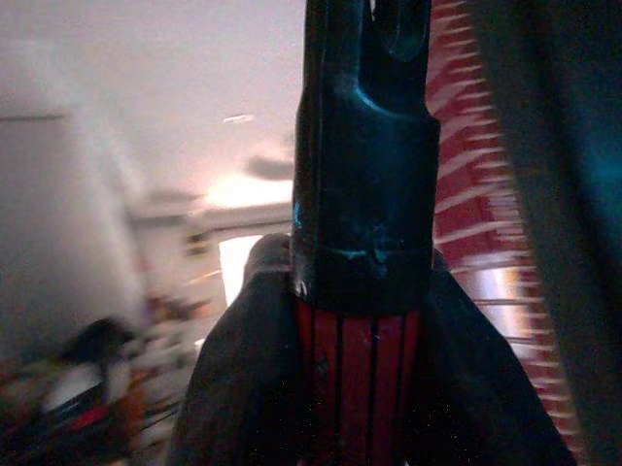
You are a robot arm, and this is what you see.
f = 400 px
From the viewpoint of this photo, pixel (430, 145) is 5.9 centimetres away.
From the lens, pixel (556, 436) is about 5.4 centimetres away.
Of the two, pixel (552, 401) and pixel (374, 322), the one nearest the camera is pixel (374, 322).
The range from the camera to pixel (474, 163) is 53.5 centimetres.
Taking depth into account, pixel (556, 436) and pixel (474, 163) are 52.9 centimetres apart.
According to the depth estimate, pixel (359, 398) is 6.2 centimetres from the camera.
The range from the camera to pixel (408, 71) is 5.7 centimetres.
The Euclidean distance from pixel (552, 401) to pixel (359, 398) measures 55.9 centimetres.
